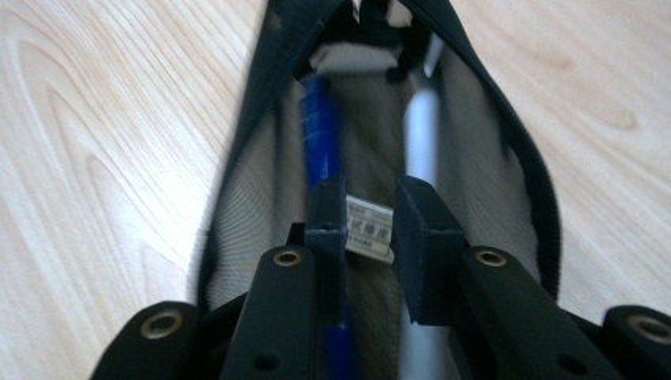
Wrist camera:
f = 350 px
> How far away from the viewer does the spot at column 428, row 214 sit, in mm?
80 mm
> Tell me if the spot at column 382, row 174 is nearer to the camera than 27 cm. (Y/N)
Y
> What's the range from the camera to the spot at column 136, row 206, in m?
0.170 m
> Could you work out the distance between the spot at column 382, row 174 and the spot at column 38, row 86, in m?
0.196 m
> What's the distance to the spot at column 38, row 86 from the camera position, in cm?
19.1 cm
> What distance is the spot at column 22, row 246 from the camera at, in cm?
16.8 cm
